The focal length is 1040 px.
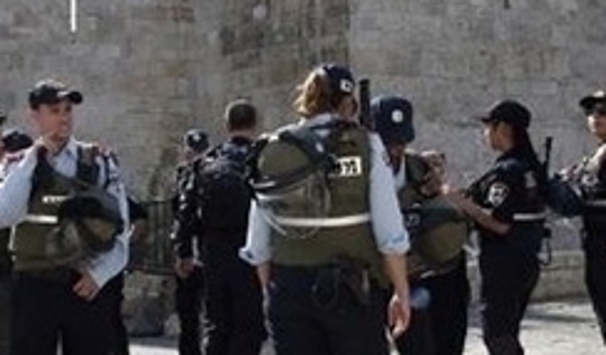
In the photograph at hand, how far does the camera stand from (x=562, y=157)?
47.4ft

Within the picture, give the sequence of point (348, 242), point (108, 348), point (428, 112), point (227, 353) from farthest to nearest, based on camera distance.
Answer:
point (428, 112)
point (227, 353)
point (108, 348)
point (348, 242)

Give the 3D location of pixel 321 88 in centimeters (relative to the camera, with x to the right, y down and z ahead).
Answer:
(7, -33, 379)

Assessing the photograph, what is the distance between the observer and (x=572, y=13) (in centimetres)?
1479

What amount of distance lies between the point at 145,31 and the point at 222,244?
10.3 metres

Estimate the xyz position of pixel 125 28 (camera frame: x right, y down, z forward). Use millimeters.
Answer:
(-2732, -2290, 15734)

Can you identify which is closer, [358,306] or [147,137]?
[358,306]

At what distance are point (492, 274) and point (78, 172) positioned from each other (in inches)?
83.9

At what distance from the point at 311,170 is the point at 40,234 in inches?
48.4

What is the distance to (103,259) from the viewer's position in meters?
4.22

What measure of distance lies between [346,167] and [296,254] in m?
0.36

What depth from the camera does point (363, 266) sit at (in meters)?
3.67

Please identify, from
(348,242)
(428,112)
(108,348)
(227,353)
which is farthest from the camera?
(428,112)

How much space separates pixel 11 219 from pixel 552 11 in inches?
463

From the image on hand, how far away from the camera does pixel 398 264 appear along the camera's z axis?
145 inches

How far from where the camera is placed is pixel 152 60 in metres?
15.9

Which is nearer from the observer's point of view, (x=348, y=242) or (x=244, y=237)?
(x=348, y=242)

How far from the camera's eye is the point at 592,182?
5.18 m

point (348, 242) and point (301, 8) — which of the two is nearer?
point (348, 242)

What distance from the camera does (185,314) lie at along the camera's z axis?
292 inches

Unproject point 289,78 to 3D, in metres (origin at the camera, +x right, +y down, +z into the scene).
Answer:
(-0.19, -1.36, 14.08)

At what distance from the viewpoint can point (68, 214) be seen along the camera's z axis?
412 cm

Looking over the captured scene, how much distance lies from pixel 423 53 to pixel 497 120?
8487 millimetres
